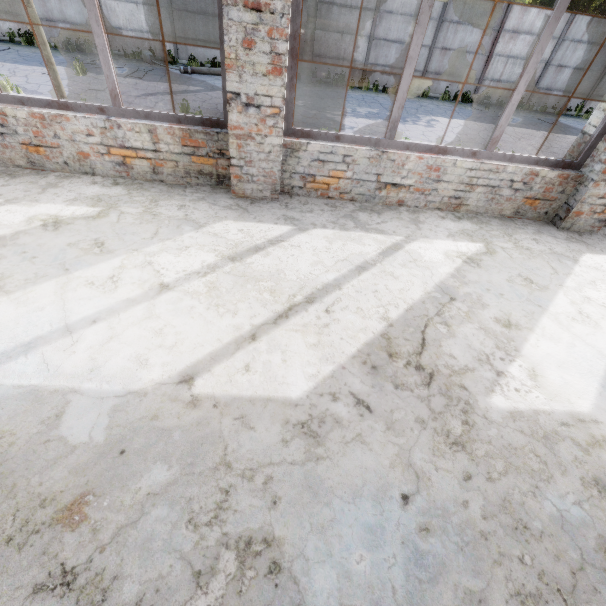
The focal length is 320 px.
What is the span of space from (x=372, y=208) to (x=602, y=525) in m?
3.61

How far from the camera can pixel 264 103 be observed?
3341 millimetres

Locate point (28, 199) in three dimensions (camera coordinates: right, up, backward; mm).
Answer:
(-3046, 1151, -3545)

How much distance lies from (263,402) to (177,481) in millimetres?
655

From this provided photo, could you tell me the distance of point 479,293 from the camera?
325cm

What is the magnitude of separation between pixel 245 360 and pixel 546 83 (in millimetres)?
21547

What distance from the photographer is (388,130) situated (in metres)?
3.82

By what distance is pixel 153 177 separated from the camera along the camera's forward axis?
410 centimetres

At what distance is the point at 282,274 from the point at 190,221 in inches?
52.3

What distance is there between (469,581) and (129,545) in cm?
169

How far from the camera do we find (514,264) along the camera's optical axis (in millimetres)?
3700

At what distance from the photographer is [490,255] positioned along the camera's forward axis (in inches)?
149

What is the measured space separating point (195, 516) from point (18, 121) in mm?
4594

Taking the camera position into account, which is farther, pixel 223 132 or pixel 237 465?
pixel 223 132

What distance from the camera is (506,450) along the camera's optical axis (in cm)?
211

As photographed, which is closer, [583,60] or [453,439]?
[453,439]

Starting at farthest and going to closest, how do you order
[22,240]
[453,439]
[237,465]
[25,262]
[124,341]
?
[22,240] > [25,262] > [124,341] > [453,439] > [237,465]

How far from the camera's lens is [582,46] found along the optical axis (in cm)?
1471

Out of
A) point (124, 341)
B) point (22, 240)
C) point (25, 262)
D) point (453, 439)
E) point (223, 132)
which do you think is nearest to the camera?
point (453, 439)

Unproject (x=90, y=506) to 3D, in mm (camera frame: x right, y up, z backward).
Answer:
(-1093, -1045, -1663)

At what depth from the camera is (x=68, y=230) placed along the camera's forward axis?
3.24m

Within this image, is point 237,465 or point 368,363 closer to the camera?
point 237,465

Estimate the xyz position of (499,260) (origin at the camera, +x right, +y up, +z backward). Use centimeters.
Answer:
(229, 50, -372)
